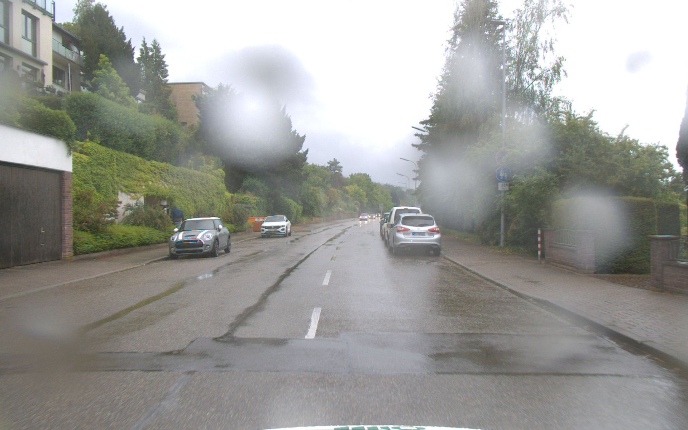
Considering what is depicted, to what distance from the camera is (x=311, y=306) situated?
30.6 feet

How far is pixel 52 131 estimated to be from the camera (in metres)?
18.0

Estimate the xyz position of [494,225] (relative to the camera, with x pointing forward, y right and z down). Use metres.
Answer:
(23.88, 5.98, 0.56)

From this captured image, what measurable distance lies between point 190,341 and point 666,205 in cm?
1455

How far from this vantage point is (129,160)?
2763 centimetres

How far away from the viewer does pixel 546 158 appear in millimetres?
20981

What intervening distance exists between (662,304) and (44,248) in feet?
53.9

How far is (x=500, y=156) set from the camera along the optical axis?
75.7 feet

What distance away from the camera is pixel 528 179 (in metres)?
19.8

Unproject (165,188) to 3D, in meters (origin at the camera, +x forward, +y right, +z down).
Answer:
(32.87, -10.45, -1.25)

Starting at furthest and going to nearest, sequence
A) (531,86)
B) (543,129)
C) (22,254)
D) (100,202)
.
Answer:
(531,86)
(543,129)
(100,202)
(22,254)

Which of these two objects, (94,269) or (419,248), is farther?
(419,248)

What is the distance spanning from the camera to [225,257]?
19824mm

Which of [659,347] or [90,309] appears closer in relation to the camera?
[659,347]

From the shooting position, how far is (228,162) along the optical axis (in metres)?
61.8

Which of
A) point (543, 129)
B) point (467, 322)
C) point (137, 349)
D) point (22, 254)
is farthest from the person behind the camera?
point (543, 129)

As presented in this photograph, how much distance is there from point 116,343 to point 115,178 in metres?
21.2

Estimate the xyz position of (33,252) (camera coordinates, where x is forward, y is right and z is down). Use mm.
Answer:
(16859, -9209, 1139)

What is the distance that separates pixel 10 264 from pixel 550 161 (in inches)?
692

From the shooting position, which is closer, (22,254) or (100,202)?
(22,254)

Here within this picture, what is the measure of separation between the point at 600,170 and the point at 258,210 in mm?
42661

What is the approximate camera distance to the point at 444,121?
35436 mm

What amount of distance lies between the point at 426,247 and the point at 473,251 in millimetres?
1801
